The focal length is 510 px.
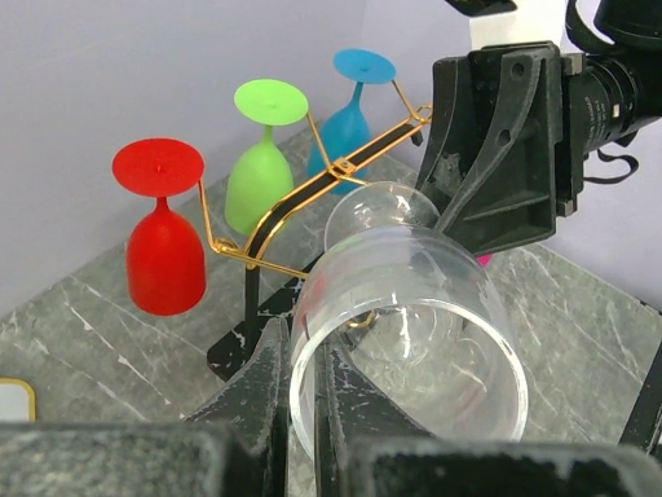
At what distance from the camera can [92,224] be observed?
68.9 cm

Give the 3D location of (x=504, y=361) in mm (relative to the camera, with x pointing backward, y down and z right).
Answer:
(-141, 31, 48)

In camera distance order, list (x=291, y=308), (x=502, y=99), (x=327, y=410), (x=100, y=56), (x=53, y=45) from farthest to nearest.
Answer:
(x=291, y=308) → (x=100, y=56) → (x=53, y=45) → (x=502, y=99) → (x=327, y=410)

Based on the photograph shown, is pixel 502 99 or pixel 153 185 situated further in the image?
pixel 153 185

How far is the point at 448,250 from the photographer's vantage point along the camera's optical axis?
162 mm

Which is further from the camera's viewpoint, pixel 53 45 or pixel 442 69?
pixel 53 45

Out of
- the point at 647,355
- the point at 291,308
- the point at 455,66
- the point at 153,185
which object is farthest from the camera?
the point at 647,355

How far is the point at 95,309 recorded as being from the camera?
0.668 meters

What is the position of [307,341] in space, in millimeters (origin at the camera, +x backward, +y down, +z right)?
(-123, 23, -6)

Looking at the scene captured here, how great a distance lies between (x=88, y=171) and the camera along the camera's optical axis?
637mm

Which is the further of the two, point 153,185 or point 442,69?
point 153,185

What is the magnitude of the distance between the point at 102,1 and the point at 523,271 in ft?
2.261

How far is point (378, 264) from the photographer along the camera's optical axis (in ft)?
0.483

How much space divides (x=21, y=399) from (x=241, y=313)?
11.05 inches

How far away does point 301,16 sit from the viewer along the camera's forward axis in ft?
2.635

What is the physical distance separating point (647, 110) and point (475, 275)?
8.98 inches

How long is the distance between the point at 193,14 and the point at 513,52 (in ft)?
1.635

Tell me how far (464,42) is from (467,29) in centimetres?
2.0

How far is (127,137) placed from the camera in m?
0.659

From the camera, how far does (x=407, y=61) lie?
89.9 centimetres

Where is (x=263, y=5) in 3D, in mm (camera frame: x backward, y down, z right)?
(-726, -343, -97)

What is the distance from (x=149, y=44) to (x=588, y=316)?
0.723 m

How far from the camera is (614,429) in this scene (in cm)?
65.3
